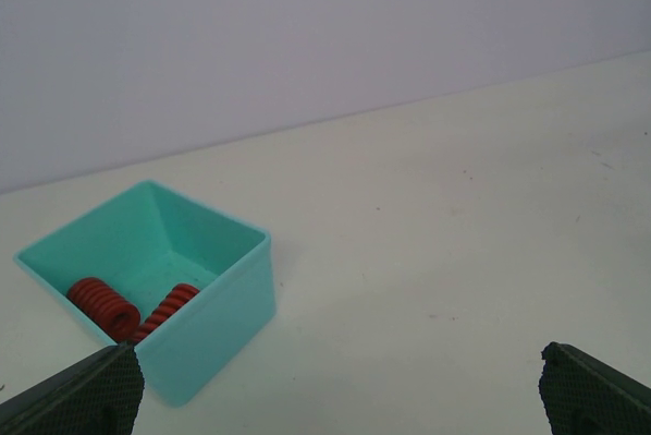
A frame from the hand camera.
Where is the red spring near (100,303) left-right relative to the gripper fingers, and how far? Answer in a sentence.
The arm's lateral step to align the jaws with the red spring near (100,303) is 15.8 centimetres to the left.
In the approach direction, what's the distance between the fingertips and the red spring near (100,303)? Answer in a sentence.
The red spring near (100,303) lies ahead of the gripper tips, along the gripper axis, by 16.4 centimetres.
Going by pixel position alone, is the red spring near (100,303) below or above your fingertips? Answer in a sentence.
In the image, the red spring near (100,303) is above the fingertips.
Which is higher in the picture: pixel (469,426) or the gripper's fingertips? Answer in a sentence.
The gripper's fingertips are higher in the picture.
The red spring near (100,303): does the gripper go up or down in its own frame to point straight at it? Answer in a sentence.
To aim directly at the red spring near (100,303), the end effector must shift, in its own frame, down.
